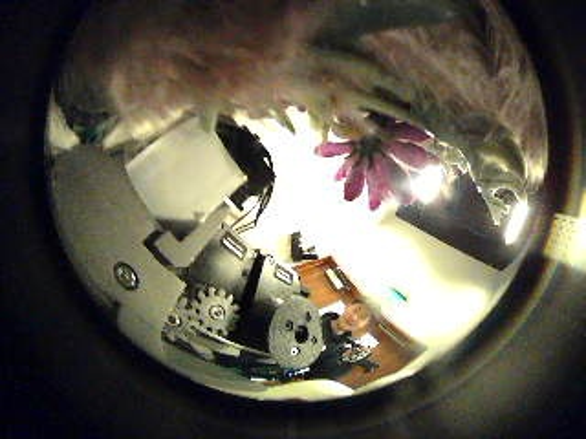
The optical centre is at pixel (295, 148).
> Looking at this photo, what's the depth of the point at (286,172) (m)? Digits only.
1.055
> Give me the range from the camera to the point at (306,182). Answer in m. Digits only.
1.115
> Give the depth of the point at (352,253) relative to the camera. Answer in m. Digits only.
1.158
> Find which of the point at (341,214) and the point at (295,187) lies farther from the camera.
point at (341,214)
